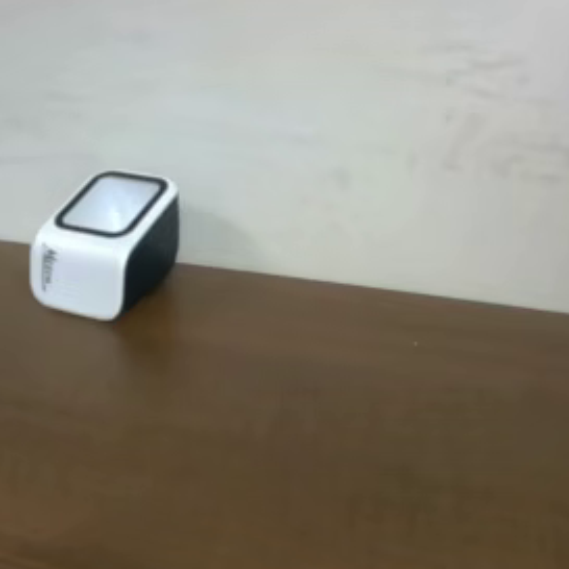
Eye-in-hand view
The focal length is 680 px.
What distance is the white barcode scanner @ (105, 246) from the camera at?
about 52.5 centimeters
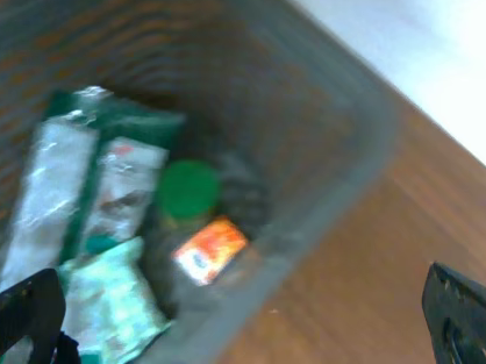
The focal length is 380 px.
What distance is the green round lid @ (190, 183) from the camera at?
about 42.6 centimeters
